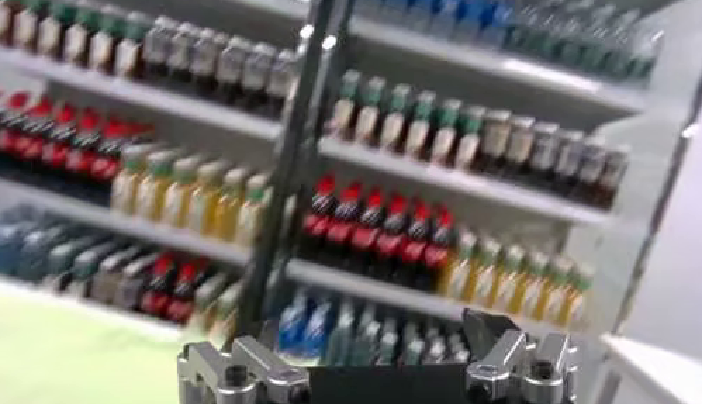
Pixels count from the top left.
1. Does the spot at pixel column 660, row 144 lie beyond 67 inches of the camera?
No.
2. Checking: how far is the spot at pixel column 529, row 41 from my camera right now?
Close to 45.6 inches.
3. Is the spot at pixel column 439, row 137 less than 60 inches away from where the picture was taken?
Yes.
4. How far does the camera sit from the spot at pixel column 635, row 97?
Roughly 45.2 inches from the viewpoint.
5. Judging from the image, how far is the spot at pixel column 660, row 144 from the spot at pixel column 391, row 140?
Approximately 30.5 inches.
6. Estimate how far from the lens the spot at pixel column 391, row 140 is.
Estimated at 41.9 inches.
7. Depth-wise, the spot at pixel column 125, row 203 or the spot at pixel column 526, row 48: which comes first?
That's the spot at pixel column 125, row 203.
